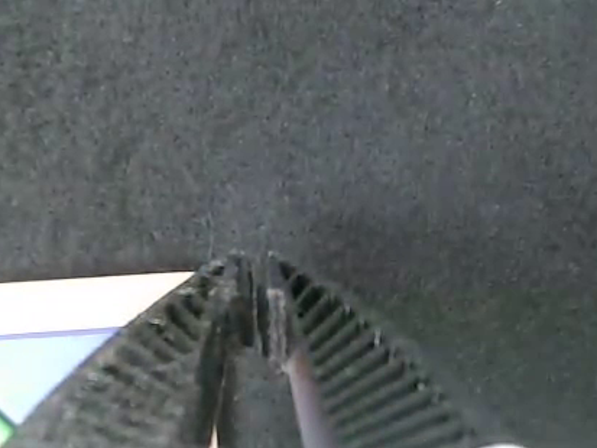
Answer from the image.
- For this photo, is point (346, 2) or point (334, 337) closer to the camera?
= point (334, 337)
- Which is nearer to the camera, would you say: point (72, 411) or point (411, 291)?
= point (72, 411)
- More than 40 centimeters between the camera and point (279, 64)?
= No
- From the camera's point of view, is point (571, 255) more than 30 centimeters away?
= No
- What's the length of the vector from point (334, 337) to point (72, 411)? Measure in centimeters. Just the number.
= 4.1
